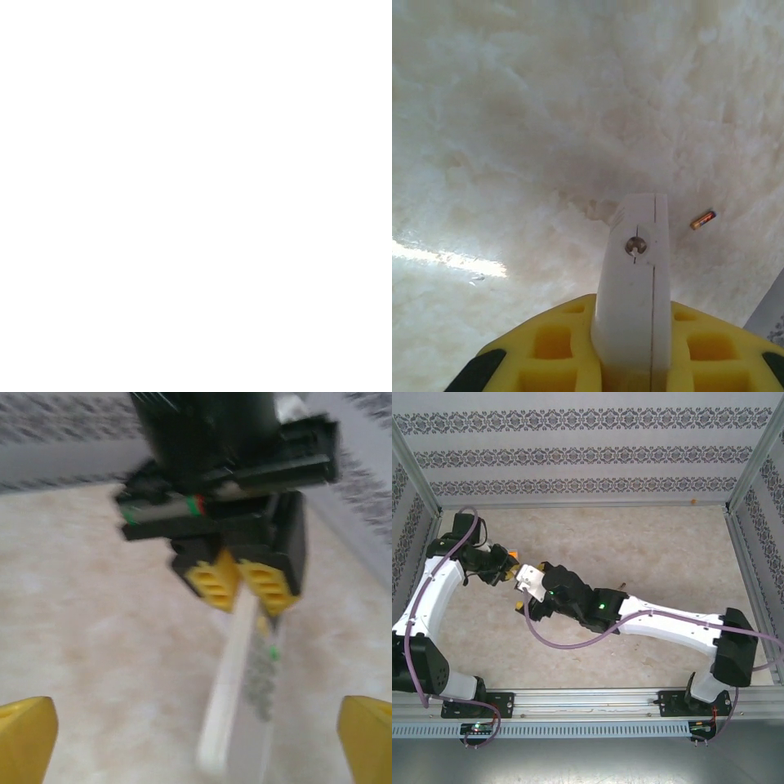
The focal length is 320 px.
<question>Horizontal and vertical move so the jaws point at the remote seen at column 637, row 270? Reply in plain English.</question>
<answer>0.0 in to the right and 1.1 in up to line up with the remote seen at column 637, row 270.</answer>
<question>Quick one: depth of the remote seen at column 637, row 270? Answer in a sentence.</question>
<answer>I'd say 2.7 in.</answer>
